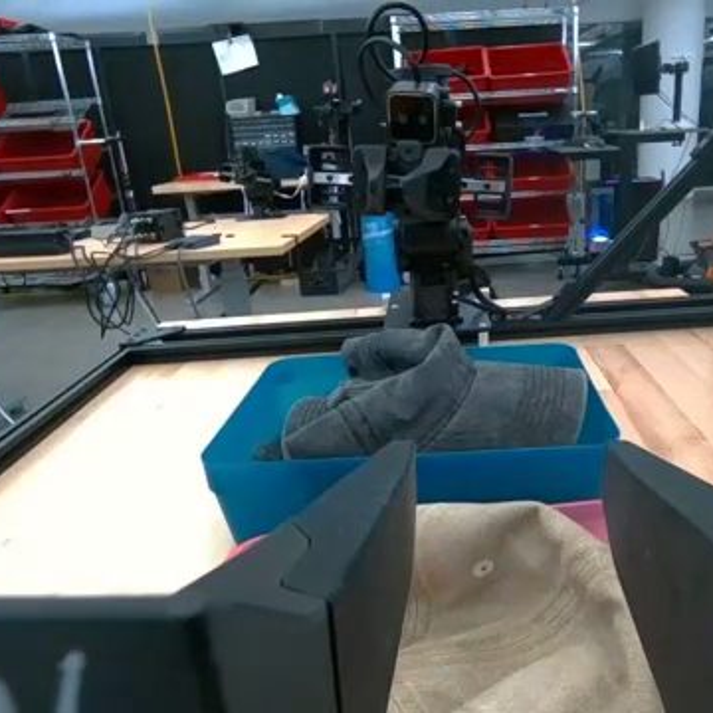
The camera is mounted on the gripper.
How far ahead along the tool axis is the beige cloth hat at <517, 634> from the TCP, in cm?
11.0 cm

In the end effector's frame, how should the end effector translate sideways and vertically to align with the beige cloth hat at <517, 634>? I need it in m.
right: 0.015 m; down: 0.137 m

